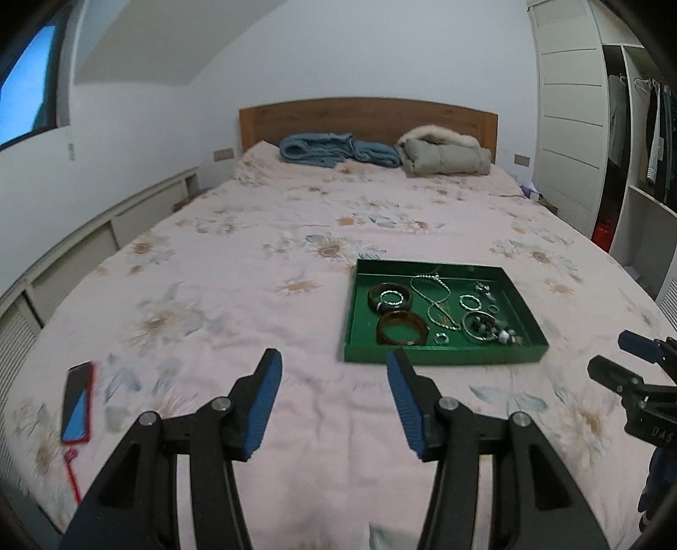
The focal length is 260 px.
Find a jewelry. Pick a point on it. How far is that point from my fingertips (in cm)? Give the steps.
Where the fingertips would meet: pixel (334, 352), depth ≈ 13.1 cm
Jewelry: pixel (410, 320), depth ≈ 37.7 cm
Ahead = object depth − fingertip depth = 37.7 − 13.1 = 24.6 cm
Right of the fingertips ≈ 11.2 cm
Down from the fingertips ≈ 1.8 cm
Total distance = √(ahead² + right² + down²) = √(24.6² + 11.2² + 1.8²) = 27.1 cm
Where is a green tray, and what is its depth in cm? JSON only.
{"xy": [360, 348], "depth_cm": 30.8}
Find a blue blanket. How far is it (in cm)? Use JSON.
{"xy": [316, 149], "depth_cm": 130.6}
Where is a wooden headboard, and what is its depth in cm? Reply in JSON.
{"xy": [375, 119], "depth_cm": 147.0}
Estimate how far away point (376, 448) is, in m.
0.226
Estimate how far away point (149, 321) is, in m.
0.391
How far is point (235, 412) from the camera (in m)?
0.073
